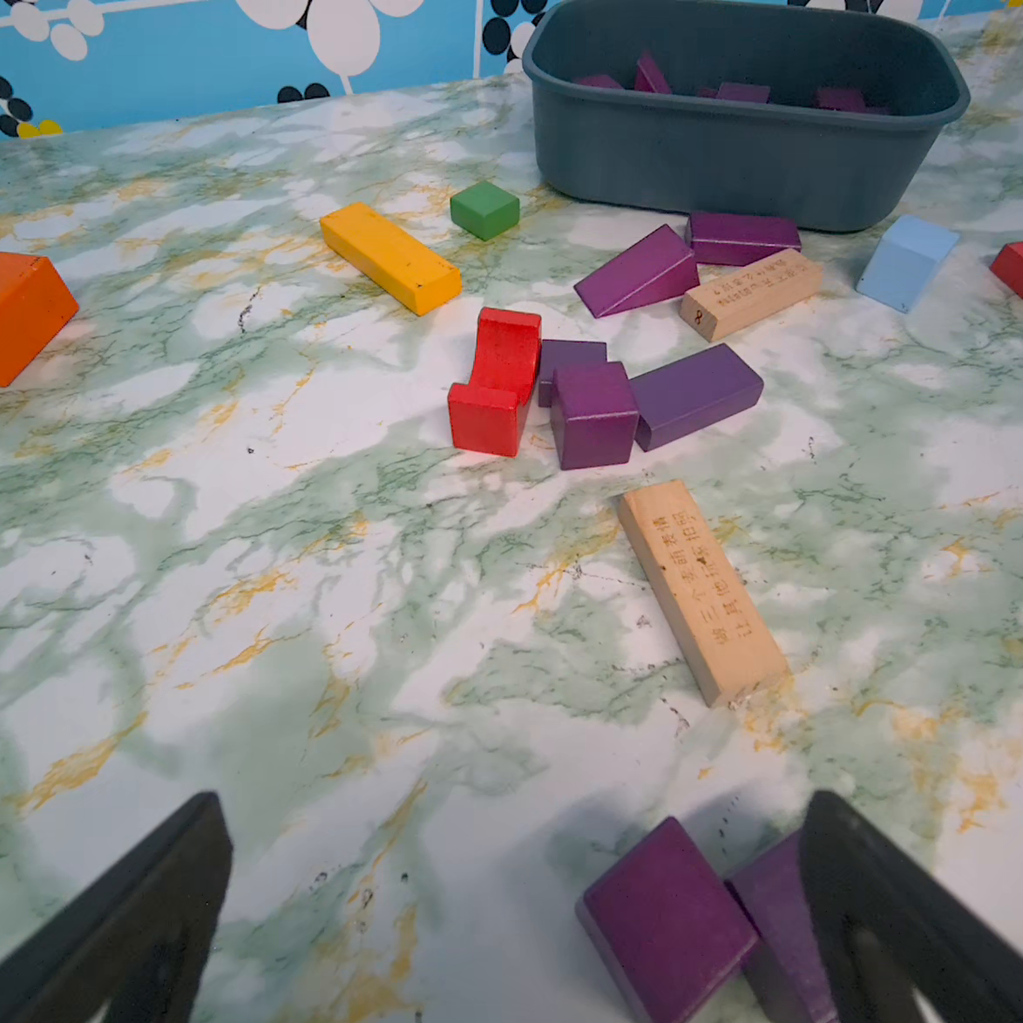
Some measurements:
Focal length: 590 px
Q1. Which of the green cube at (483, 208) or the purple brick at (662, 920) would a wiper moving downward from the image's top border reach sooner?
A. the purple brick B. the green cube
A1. B. the green cube

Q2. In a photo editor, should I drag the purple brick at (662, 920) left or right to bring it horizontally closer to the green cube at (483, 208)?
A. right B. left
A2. B. left

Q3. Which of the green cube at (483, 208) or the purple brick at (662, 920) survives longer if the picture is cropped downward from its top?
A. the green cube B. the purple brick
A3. B. the purple brick

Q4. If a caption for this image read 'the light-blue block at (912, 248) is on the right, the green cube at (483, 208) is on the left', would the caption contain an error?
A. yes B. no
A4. B. no

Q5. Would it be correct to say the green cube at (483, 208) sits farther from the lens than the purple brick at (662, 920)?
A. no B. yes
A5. B. yes

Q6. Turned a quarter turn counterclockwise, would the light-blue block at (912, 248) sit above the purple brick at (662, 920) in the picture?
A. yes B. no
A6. A. yes

